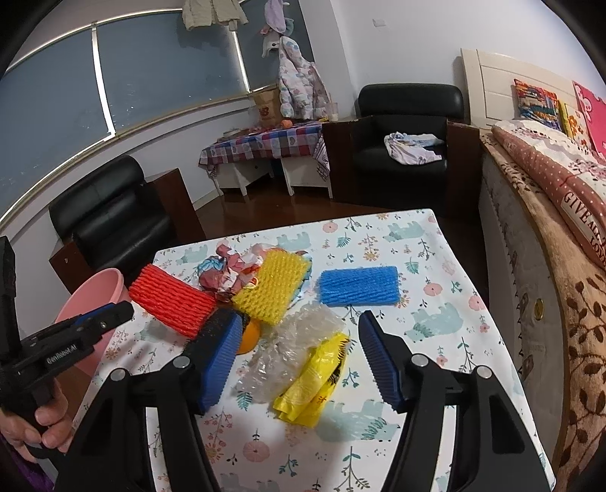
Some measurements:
3D distance between the point at (x=274, y=189) and the point at (x=120, y=222) (meters): 1.3
camera depth of the point at (x=120, y=222) (meters): 1.2
distance from the point at (x=314, y=368) to the point at (x=171, y=216) (meters): 1.3
the point at (x=274, y=201) z-depth (meters): 1.8
